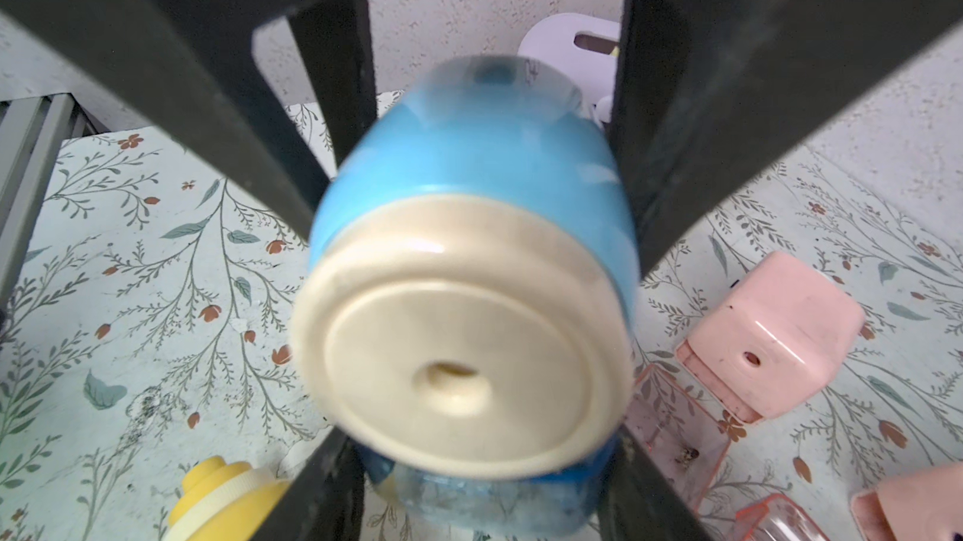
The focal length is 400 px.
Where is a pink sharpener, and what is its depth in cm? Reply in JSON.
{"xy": [762, 351], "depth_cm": 19.8}
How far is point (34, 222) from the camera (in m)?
0.28
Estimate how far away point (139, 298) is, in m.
0.25
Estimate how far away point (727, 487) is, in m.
0.22
